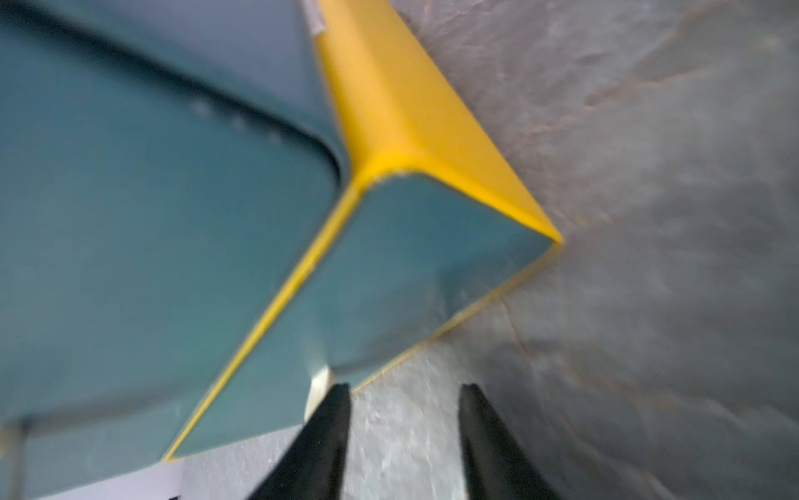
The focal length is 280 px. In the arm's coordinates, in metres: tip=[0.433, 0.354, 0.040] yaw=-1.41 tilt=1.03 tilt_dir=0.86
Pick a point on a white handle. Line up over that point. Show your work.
White handle: at (319, 384)
Where the gripper would land: (447, 392)
Offset right in the picture ≈ -0.027 m
Offset up in the picture ≈ 0.003 m
Picture right, in the arm's axes = (cos(yaw), sin(yaw)) = (cos(-1.41), sin(-1.41)) = (0.160, -0.987)
Picture up, in the arm's axes = (-sin(yaw), cos(yaw)) = (0.987, 0.160)
Move = offset right × picture right + offset up × picture up = -0.027 × (0.160, -0.987) + 0.003 × (0.987, 0.160) = (-0.001, 0.027) m
Target = tip + move = (0.433, 0.354) + (-0.001, 0.027) = (0.432, 0.381) m
Length of the move = √((-0.001)² + 0.027²) = 0.027 m
Already lined up (within 0.02 m)? 0.027 ≥ 0.02, so no
